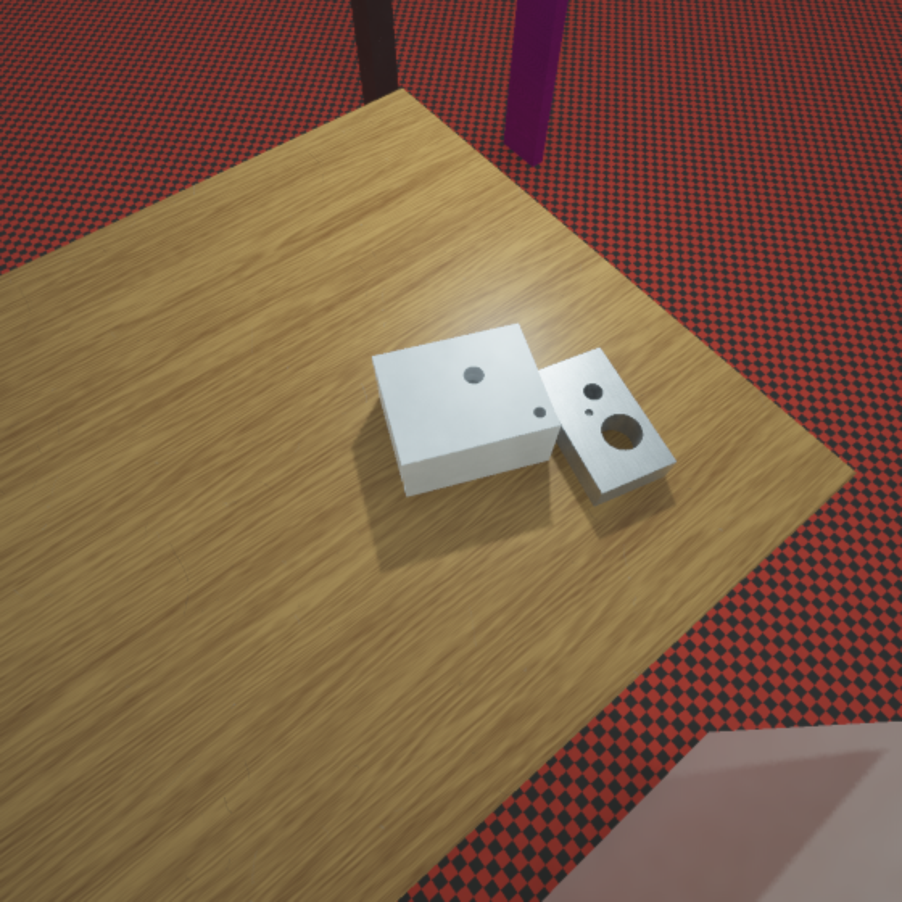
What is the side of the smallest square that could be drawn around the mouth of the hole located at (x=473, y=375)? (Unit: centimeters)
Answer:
2 centimeters
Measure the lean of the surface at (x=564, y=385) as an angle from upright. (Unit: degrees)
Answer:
90 deg
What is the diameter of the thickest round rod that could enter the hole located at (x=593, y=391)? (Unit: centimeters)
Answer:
2 centimeters
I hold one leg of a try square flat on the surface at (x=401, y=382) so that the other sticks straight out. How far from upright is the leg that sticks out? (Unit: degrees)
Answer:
0 deg
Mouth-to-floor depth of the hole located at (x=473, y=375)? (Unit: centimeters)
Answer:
2 centimeters
